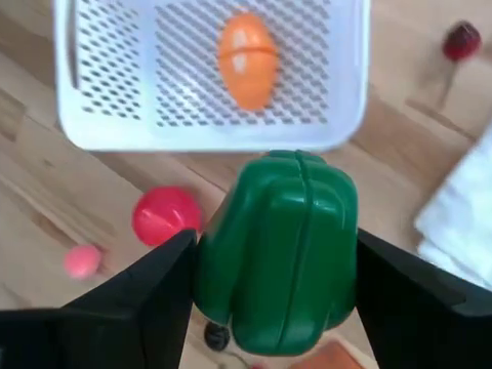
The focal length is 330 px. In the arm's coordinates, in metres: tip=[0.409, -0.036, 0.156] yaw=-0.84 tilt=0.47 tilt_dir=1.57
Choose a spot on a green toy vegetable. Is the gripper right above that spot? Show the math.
Green toy vegetable: at (278, 252)
Going straight down, the gripper lands at: (275, 241)
Gap right in the picture ~ 0.008 m
Gap up in the picture ~ 0.004 m
Picture right, in the arm's axes = (cos(yaw), sin(yaw)) = (cos(-0.84), sin(-0.84)) = (0.667, -0.745)
Picture up, in the arm's axes = (-sin(yaw), cos(yaw)) = (0.745, 0.667)
Move = gap right * picture right + gap up * picture up = 0.008 * (0.667, -0.745) + 0.004 * (0.745, 0.667) = (0.008, -0.003) m
Goal = tip + move = (0.409, -0.036) + (0.008, -0.003) = (0.417, -0.039) m
Length of the move = sqrt(0.008**2 + (-0.003)**2) = 0.009 m
Lined up (within 0.02 m)? 0.009 < 0.02, so yes
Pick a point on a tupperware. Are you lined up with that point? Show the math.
Tupperware: at (208, 131)
Going straight down, the gripper lands at: (275, 241)
Gap right in the picture ~ -0.099 m
Gap up in the picture ~ 0.054 m
Picture right, in the arm's axes = (cos(yaw), sin(yaw)) = (cos(-0.84), sin(-0.84)) = (0.667, -0.745)
Picture up, in the arm's axes = (-sin(yaw), cos(yaw)) = (0.745, 0.667)
Move = gap right * picture right + gap up * picture up = -0.099 * (0.667, -0.745) + 0.054 * (0.745, 0.667) = (-0.026, 0.110) m
Goal = tip + move = (0.409, -0.036) + (-0.026, 0.110) = (0.383, 0.074) m
Length of the move = sqrt((-0.026)**2 + 0.110**2) = 0.113 m
Lined up (within 0.02 m)? 0.113 >= 0.02, so no
